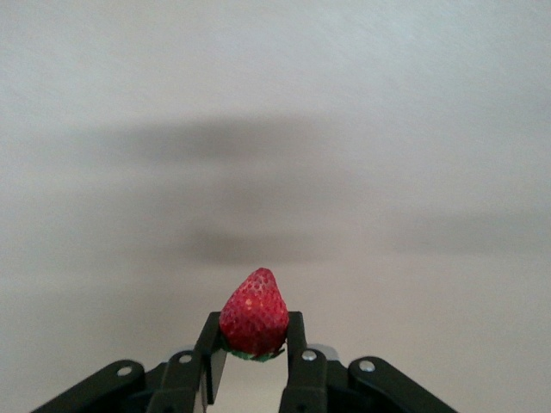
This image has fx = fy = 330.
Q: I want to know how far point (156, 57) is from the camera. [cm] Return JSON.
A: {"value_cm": 24.2}
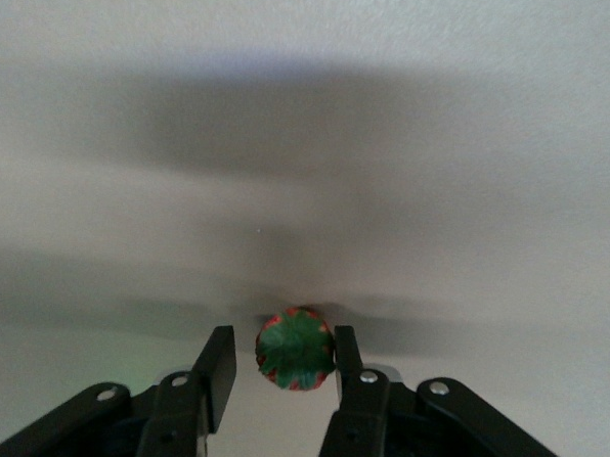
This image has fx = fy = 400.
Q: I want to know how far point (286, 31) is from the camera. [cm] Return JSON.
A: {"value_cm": 12.0}
